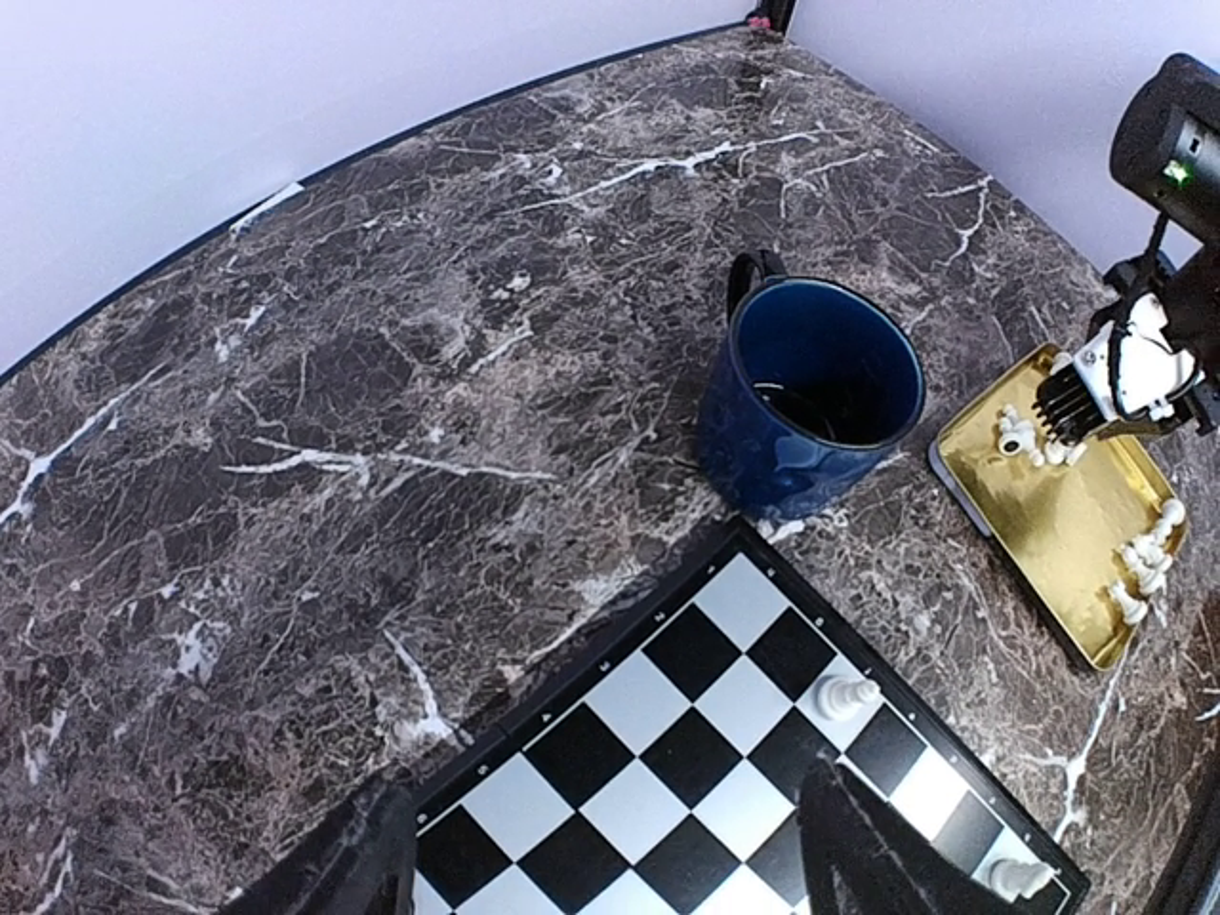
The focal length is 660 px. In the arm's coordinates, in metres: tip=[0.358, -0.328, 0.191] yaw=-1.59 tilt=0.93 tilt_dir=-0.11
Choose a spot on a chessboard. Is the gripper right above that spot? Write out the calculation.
Chessboard: at (633, 792)
Where the gripper would land: (559, 800)
Gap right in the picture ≈ 0.029 m
Gap up in the picture ≈ 0.003 m
Picture right, in the arm's axes = (cos(yaw), sin(yaw)) = (cos(-1.59), sin(-1.59)) = (-0.019, -1.000)
Picture up, in the arm's axes = (-sin(yaw), cos(yaw)) = (1.000, -0.019)
Move = gap right · picture right + gap up · picture up = 0.029 · (-0.019, -1.000) + 0.003 · (1.000, -0.019) = (0.002, -0.029) m
Goal = tip + move = (0.358, -0.328) + (0.002, -0.029) = (0.360, -0.357) m
Distance to move = √(0.002² + (-0.029)²) = 0.029 m
Lined up (within 0.02 m)? 0.029 ≥ 0.02, so no
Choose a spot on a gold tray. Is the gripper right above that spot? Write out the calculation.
Gold tray: at (1060, 519)
Where the gripper would land: (559, 800)
Gap right in the picture ≈ 0.301 m
Gap up in the picture ≈ 0.129 m
Picture right, in the arm's axes = (cos(yaw), sin(yaw)) = (cos(-1.59), sin(-1.59)) = (-0.019, -1.000)
Picture up, in the arm's axes = (-sin(yaw), cos(yaw)) = (1.000, -0.019)
Move = gap right · picture right + gap up · picture up = 0.301 · (-0.019, -1.000) + 0.129 · (1.000, -0.019) = (0.123, -0.303) m
Goal = tip + move = (0.358, -0.328) + (0.123, -0.303) = (0.481, -0.631) m
Distance to move = √(0.123² + (-0.303)²) = 0.327 m
Lined up (within 0.02 m)? 0.327 ≥ 0.02, so no
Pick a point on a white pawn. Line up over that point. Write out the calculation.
White pawn: at (841, 696)
Where the gripper would land: (559, 800)
Gap right in the picture ≈ 0.117 m
Gap up in the picture ≈ 0.037 m
Picture right, in the arm's axes = (cos(yaw), sin(yaw)) = (cos(-1.59), sin(-1.59)) = (-0.019, -1.000)
Picture up, in the arm's axes = (-sin(yaw), cos(yaw)) = (1.000, -0.019)
Move = gap right · picture right + gap up · picture up = 0.117 · (-0.019, -1.000) + 0.037 · (1.000, -0.019) = (0.035, -0.118) m
Goal = tip + move = (0.358, -0.328) + (0.035, -0.118) = (0.393, -0.446) m
Distance to move = √(0.035² + (-0.118)²) = 0.123 m
Lined up to begin with (within 0.02 m)? 0.123 ≥ 0.02, so no
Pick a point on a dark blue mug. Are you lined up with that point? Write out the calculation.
Dark blue mug: at (814, 389)
Where the gripper would land: (559, 800)
Gap right in the picture ≈ 0.128 m
Gap up in the picture ≈ 0.192 m
Picture right, in the arm's axes = (cos(yaw), sin(yaw)) = (cos(-1.59), sin(-1.59)) = (-0.019, -1.000)
Picture up, in the arm's axes = (-sin(yaw), cos(yaw)) = (1.000, -0.019)
Move = gap right · picture right + gap up · picture up = 0.128 · (-0.019, -1.000) + 0.192 · (1.000, -0.019) = (0.190, -0.132) m
Goal = tip + move = (0.358, -0.328) + (0.190, -0.132) = (0.548, -0.460) m
Distance to move = √(0.190² + (-0.132)²) = 0.231 m
Lined up (within 0.02 m)? 0.231 ≥ 0.02, so no
